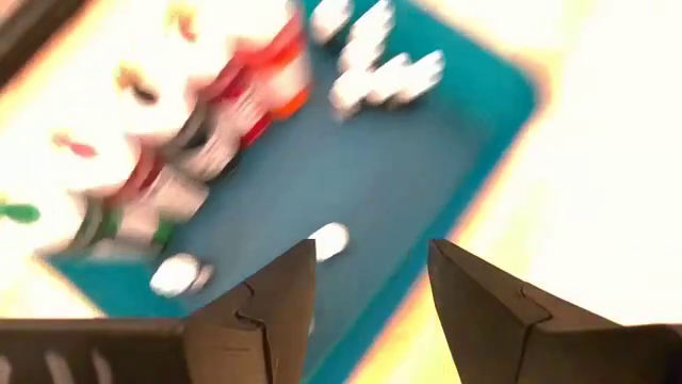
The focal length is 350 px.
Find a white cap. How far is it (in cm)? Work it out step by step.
Position in the image: (387, 79)
Opposite edges: (367, 96), (409, 63)
Apparent size = sqrt((409 - 367)^2 + (96 - 63)^2) = 53 px
True size ≈ 3.7 cm
Distance from the camera = focal length * true size / apparent size = 350 * 3.7 / 53 = 24.4 cm
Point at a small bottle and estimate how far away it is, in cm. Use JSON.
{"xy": [124, 175], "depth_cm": 15.6}
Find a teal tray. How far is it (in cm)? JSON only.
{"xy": [382, 174], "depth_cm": 24.7}
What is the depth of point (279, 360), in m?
0.069
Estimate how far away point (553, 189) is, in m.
0.246
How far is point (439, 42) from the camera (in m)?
0.231
